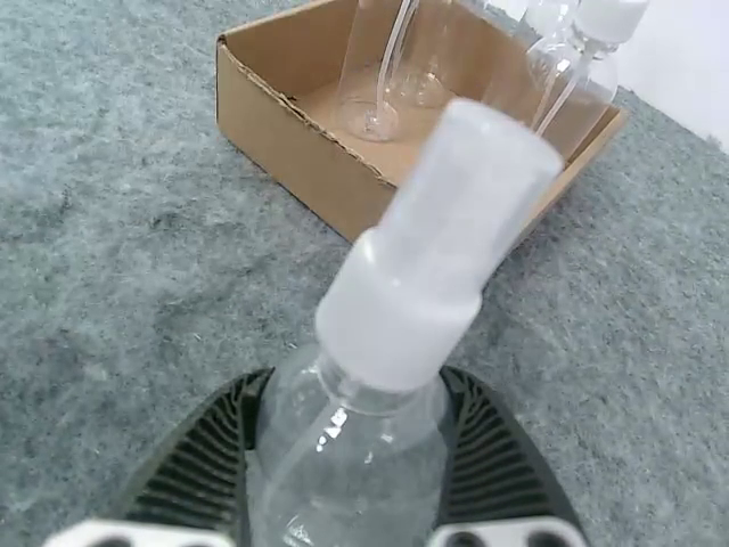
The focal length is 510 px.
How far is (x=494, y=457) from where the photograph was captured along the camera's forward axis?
96 millimetres

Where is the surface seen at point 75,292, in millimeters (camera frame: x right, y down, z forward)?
(-116, 7, 200)

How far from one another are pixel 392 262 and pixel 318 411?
0.041 m

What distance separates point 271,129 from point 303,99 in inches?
3.67

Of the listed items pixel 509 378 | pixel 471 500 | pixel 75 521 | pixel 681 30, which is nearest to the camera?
pixel 471 500

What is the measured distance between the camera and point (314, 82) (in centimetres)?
32.9

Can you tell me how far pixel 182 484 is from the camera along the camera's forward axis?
0.289 ft

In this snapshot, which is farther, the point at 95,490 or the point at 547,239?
the point at 547,239

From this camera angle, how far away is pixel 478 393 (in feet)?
0.380

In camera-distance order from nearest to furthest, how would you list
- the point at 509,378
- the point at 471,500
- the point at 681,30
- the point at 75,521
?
1. the point at 471,500
2. the point at 75,521
3. the point at 509,378
4. the point at 681,30

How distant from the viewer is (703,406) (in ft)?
0.808

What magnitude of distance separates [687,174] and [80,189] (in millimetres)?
382

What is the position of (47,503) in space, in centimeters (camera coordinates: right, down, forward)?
(-10.0, 7.0, 15.6)

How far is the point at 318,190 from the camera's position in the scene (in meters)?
0.247

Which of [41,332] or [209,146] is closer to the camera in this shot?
[41,332]

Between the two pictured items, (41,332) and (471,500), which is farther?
(41,332)

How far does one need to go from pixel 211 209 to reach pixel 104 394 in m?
0.098

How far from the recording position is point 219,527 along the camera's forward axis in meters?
0.082

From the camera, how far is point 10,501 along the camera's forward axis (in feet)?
0.504

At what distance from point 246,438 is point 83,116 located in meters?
0.216

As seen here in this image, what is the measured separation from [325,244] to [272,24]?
0.399 ft

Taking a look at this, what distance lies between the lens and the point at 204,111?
0.283 metres

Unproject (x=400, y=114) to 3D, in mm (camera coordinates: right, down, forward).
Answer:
(18, -110, 355)
